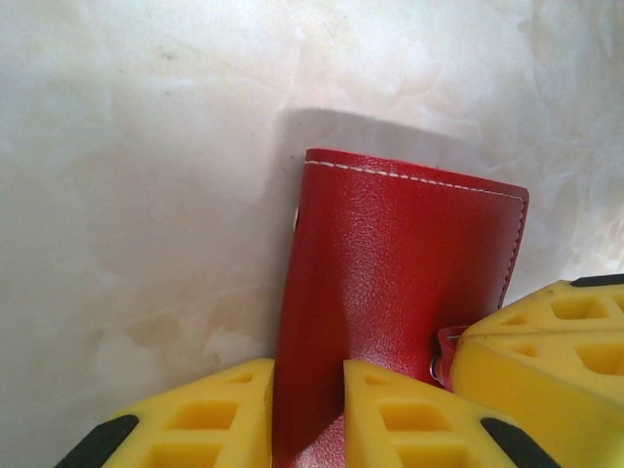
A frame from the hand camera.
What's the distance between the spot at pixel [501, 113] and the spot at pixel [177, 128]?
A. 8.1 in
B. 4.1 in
B.
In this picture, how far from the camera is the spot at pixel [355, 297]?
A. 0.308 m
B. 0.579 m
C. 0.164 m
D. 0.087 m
D.
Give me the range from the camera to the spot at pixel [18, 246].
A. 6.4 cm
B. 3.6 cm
A.
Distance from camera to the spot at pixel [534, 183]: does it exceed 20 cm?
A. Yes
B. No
B.
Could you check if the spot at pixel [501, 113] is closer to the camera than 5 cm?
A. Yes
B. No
B.
